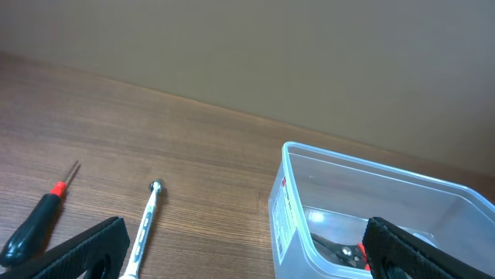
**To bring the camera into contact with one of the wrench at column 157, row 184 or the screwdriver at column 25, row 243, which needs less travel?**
The screwdriver.

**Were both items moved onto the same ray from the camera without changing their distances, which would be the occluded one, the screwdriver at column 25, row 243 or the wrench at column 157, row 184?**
The wrench.

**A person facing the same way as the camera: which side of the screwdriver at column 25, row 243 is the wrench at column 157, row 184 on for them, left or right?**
Right.

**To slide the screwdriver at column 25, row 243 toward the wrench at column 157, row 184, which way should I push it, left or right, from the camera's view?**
Right.

